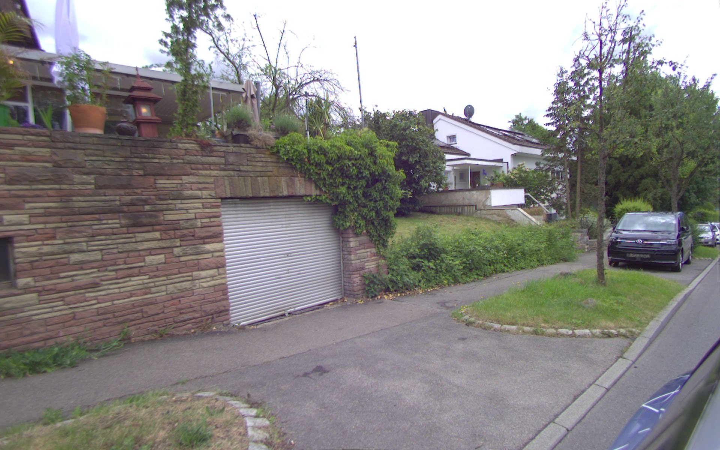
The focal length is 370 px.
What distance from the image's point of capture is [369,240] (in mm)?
7542

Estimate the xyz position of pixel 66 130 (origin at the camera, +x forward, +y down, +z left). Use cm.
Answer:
(488, -114, 379)

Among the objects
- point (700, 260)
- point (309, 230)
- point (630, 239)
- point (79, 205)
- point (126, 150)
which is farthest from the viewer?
point (700, 260)

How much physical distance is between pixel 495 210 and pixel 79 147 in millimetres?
16293

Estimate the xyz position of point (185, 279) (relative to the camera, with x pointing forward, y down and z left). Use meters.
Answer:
(5.12, 0.77, 2.34)

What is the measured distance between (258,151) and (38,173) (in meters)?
2.75

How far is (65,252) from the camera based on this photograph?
425 cm

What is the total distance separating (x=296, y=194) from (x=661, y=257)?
11.4 m

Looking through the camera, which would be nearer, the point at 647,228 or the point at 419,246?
the point at 419,246

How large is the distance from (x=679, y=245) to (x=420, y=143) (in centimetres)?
932

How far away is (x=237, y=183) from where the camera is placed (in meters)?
5.70

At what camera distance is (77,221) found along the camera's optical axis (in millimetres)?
4297

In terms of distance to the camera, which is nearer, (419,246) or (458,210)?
(419,246)

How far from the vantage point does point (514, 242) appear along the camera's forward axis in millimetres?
11535

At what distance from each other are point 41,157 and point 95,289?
154cm

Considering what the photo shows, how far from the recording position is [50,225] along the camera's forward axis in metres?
4.16

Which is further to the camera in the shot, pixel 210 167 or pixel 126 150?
pixel 210 167

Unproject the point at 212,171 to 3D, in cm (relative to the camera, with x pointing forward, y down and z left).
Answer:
(544, -70, 208)

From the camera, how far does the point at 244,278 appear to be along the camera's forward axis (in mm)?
5973

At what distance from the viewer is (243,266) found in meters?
5.99

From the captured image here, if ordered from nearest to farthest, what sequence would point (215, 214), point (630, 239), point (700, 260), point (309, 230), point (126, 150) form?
point (126, 150) → point (215, 214) → point (309, 230) → point (630, 239) → point (700, 260)

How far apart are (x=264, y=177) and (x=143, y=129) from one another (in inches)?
70.9

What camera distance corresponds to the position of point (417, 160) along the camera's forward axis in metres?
16.5
